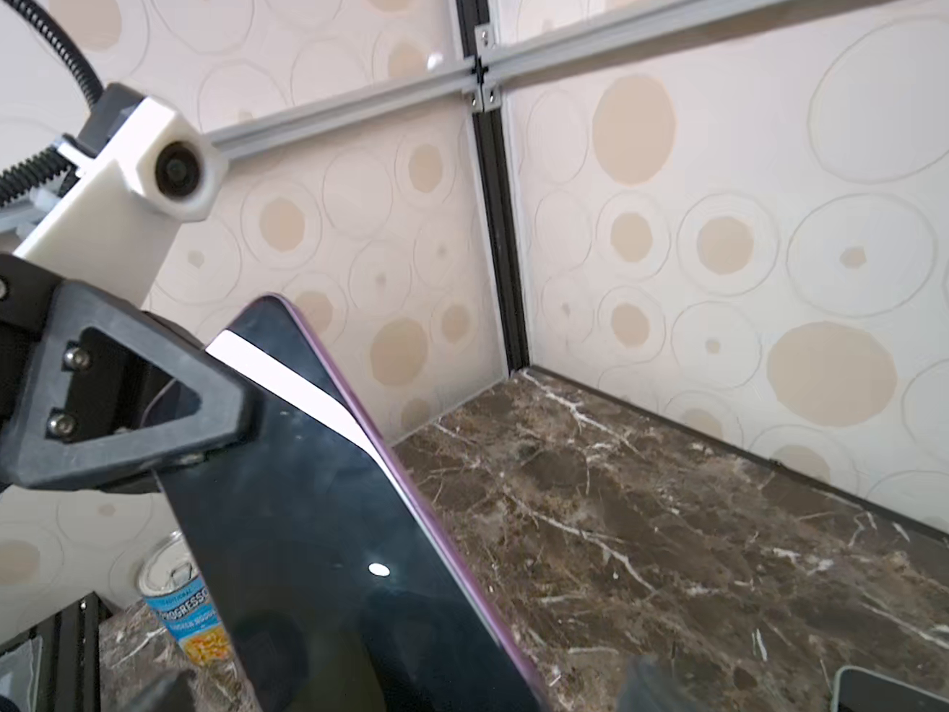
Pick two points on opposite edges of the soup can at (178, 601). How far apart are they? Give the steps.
Real size ≈ 12.2 cm
Edge pixels: (153, 548), (208, 663)
Size in the image = √((208 - 153)² + (663 - 548)²) = 127 px
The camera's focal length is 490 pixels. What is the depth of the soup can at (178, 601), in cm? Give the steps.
Depth = focal length · real size / size in the image = 490 · 12.2 / 127 = 47.1 cm
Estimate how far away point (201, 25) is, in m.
0.51
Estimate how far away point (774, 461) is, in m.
0.56
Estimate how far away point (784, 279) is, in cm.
48.0
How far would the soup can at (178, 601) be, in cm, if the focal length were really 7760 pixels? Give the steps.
Depth = focal length · real size / size in the image = 7760 · 12.2 / 127 = 745.4 cm
